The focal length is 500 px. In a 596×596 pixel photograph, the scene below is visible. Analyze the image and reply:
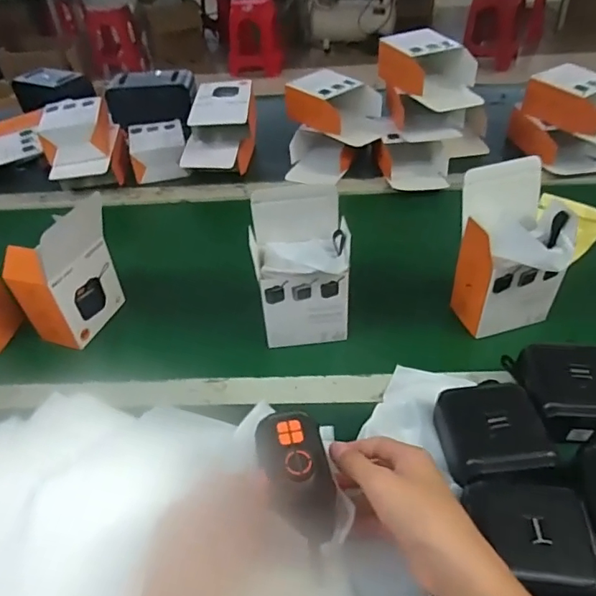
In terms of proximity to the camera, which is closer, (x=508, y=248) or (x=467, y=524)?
(x=467, y=524)

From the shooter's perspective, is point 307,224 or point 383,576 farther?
point 307,224

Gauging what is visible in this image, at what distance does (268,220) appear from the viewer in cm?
56.4

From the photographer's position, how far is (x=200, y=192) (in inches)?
36.49

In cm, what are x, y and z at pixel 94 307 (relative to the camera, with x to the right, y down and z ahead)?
(-26.1, 1.2, 64.3)

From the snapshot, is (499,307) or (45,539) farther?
(499,307)

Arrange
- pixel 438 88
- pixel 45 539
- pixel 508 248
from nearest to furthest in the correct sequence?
pixel 45 539 → pixel 508 248 → pixel 438 88

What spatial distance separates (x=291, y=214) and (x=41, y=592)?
0.424 m

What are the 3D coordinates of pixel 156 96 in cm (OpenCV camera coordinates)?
(-29.1, -41.6, 103.6)

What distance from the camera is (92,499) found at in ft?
1.555

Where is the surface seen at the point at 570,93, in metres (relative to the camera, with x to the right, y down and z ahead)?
(0.449, -0.337, 0.827)

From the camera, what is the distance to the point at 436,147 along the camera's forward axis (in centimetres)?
90.6

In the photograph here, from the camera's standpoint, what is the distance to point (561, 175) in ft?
2.867

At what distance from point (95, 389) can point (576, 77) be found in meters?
0.897

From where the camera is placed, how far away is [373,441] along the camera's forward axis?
455 mm

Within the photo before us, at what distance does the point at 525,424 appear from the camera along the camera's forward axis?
0.472 metres

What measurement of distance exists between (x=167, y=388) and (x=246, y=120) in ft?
1.546

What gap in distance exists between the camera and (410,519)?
13.86 inches

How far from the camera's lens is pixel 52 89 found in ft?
3.573

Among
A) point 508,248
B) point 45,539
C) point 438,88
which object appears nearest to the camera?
point 45,539

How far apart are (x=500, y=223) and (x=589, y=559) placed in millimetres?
312

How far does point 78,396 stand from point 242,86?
0.625 metres

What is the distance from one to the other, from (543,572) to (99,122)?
2.851 ft
